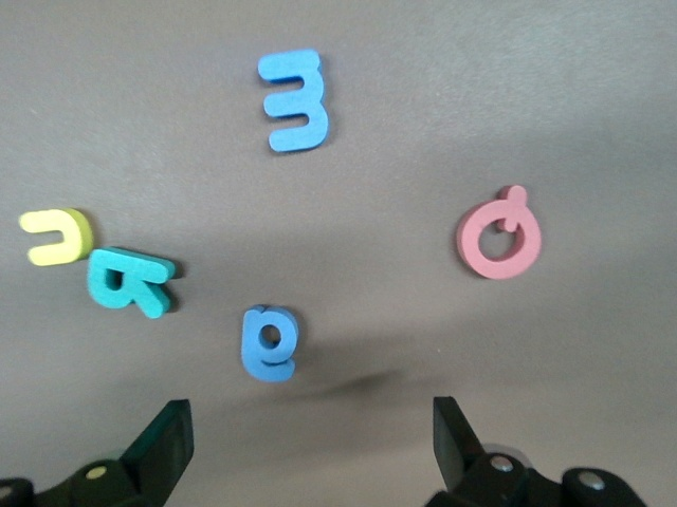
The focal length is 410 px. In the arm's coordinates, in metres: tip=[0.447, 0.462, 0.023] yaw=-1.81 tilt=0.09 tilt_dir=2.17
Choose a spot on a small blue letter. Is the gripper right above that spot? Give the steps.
Small blue letter: at (267, 359)
Spot straight below the gripper: (320, 371)
Offset right in the image ≈ -0.023 m
Offset up in the image ≈ 0.010 m
Image right, in the arm's axes = (cos(yaw), sin(yaw)) = (cos(-1.81), sin(-1.81)) = (-0.237, -0.972)
Image up, in the arm's axes = (-sin(yaw), cos(yaw)) = (0.972, -0.237)
Move = offset right × image right + offset up × image up = -0.023 × (-0.237, -0.972) + 0.010 × (0.972, -0.237) = (0.015, 0.020) m
New position = tip + move = (0.447, 0.462) + (0.015, 0.020) = (0.462, 0.482) m
Length of the move = √(0.015² + 0.020²) = 0.025 m
Lined up (within 0.02 m)? 0.025 ≥ 0.02, so no
